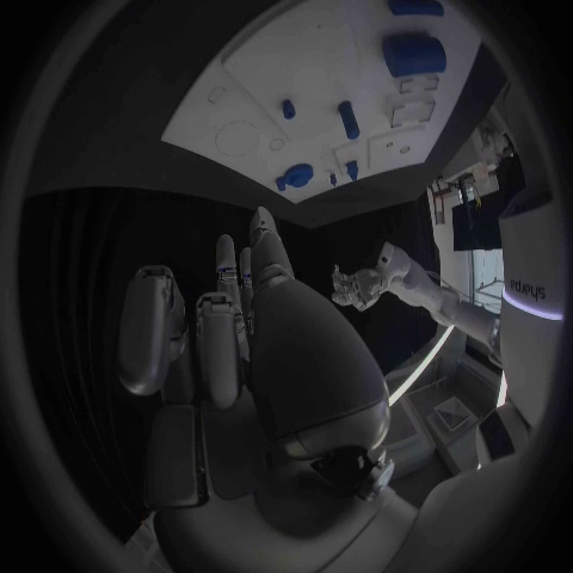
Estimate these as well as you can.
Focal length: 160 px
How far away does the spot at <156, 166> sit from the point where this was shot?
16.9 cm.
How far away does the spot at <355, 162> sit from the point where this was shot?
26.7 cm.
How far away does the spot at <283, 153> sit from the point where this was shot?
23.5 cm.
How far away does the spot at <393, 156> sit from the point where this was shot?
25.5 cm.
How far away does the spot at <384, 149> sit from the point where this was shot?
23.3 cm.
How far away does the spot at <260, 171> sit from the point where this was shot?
27.5 cm.
